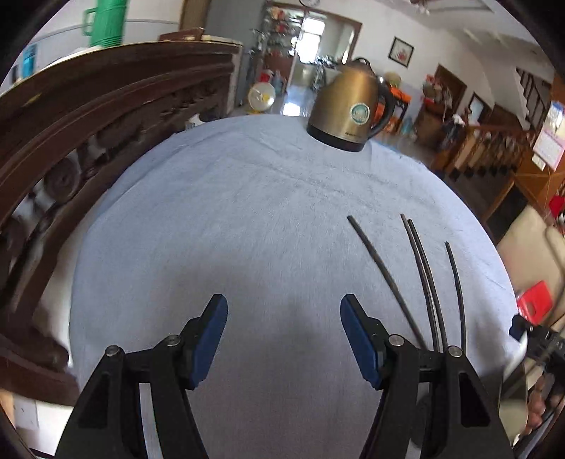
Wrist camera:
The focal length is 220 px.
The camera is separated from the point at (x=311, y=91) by 366 cm.
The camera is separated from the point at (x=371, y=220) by 30 cm.
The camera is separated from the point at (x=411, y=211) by 36 cm.
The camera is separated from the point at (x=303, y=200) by 30 cm.
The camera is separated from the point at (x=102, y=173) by 23 cm.
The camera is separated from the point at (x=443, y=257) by 29 cm.
